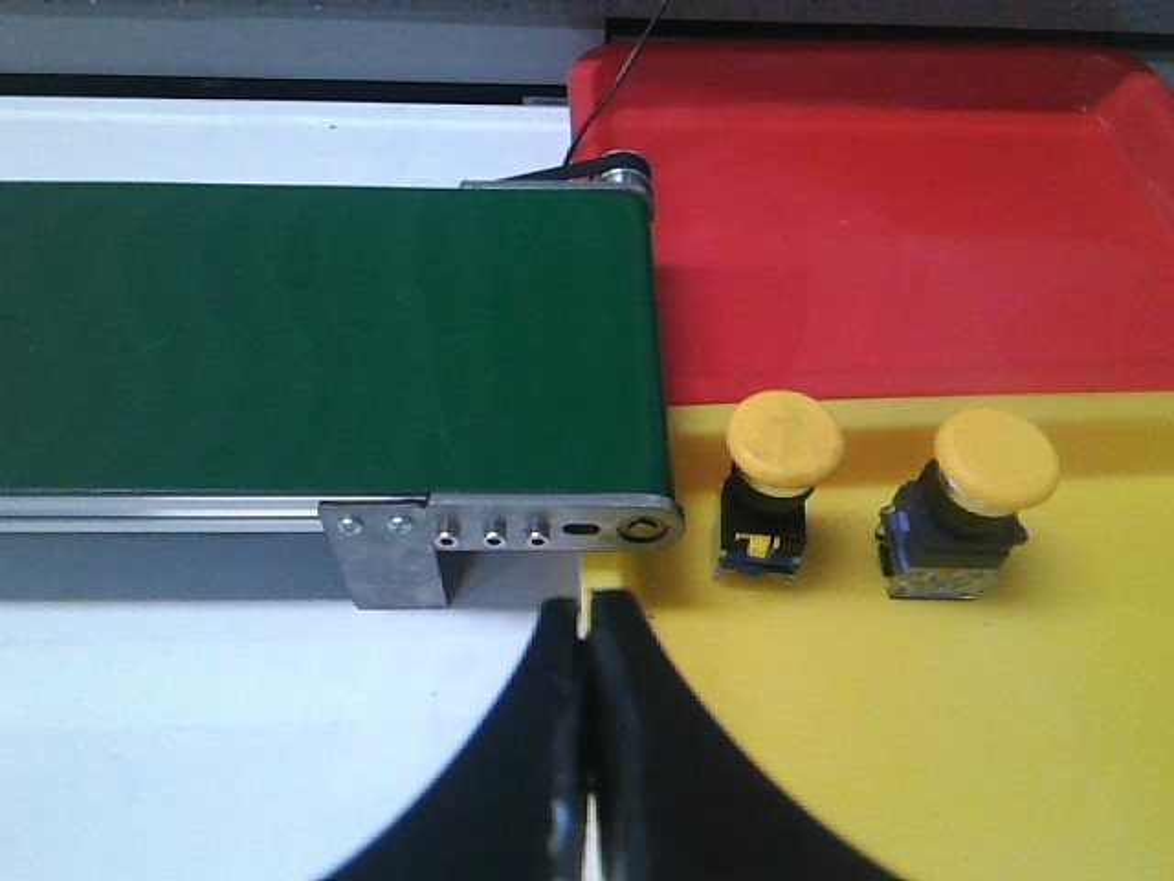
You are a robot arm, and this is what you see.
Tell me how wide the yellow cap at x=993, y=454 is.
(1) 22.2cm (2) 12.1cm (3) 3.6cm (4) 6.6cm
3
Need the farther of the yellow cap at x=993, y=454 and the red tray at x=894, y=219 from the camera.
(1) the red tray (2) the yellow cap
1
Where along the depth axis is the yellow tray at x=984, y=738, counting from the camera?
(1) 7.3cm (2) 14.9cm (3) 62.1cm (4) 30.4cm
4
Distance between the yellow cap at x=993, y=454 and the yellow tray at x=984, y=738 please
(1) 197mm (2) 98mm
2
